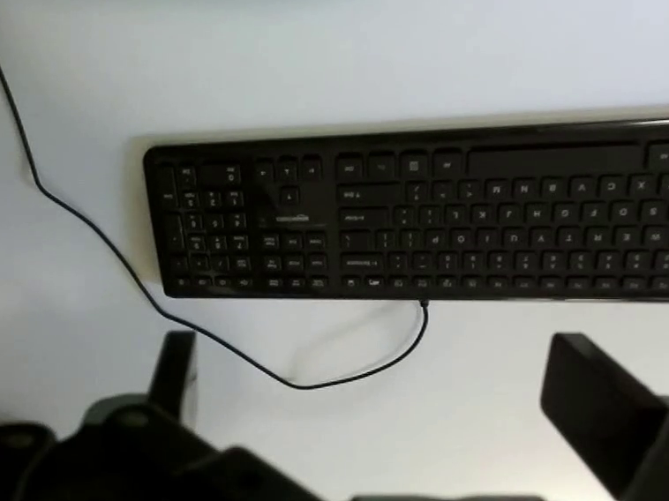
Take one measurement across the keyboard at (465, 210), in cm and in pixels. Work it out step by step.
Real size ≈ 13.2 cm
Opposite edges: (462, 129), (469, 298)
Size in pixels = √((469 - 462)² + (298 - 129)²) = 169 px
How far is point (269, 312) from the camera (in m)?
0.591
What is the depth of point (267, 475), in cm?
9.3
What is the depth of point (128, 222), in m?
0.580
